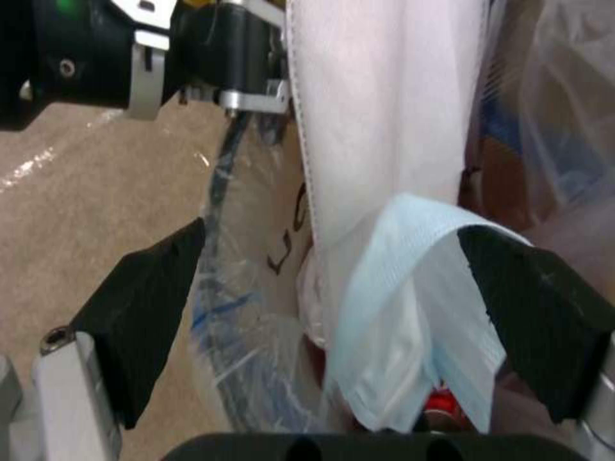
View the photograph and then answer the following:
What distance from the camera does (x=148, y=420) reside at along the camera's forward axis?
470 mm

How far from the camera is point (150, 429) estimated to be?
46.4 centimetres

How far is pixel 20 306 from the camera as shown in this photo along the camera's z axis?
0.556m

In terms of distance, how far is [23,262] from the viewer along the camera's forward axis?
0.601m

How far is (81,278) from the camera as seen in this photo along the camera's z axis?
588 mm

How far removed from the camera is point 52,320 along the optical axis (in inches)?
21.40

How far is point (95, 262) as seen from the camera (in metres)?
0.605

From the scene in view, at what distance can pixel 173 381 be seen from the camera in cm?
49.9

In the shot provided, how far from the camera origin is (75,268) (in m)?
0.597
